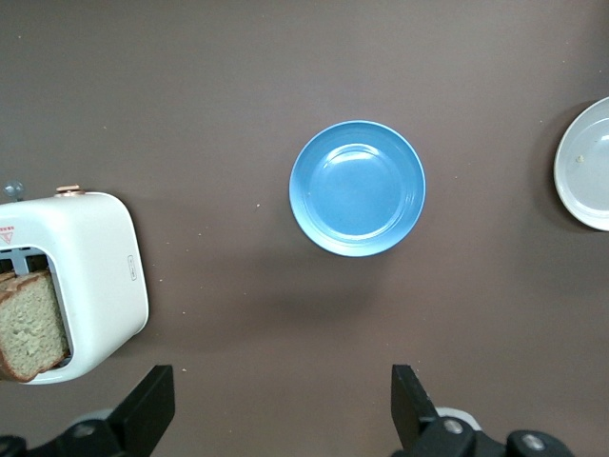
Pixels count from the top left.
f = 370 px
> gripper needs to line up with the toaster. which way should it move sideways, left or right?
Left
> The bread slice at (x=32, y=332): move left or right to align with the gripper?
Right
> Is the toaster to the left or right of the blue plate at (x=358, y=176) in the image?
Left
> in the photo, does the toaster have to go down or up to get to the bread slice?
Down
